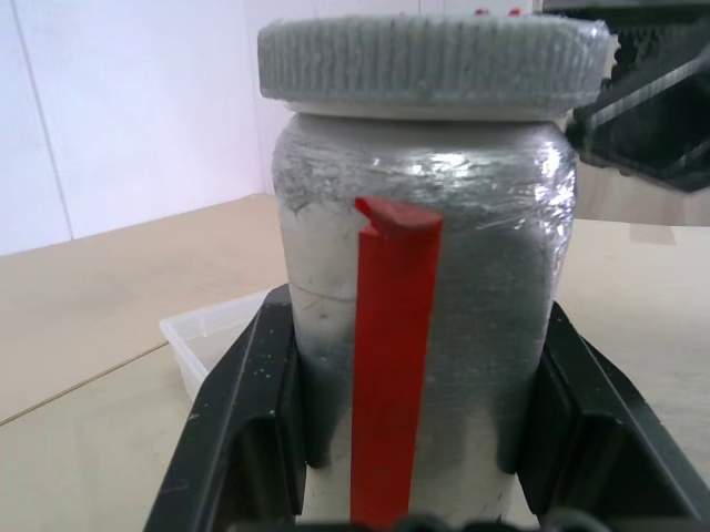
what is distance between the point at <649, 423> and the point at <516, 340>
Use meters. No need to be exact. The distance is about 0.02 meters.
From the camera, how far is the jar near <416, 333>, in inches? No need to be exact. Close to 2 inches.
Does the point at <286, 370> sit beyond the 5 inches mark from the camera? No.
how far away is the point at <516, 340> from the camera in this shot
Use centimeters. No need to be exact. The depth is 6 centimeters.
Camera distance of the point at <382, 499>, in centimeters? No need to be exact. 7 centimeters or so.
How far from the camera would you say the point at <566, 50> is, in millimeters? About 53 millimeters.
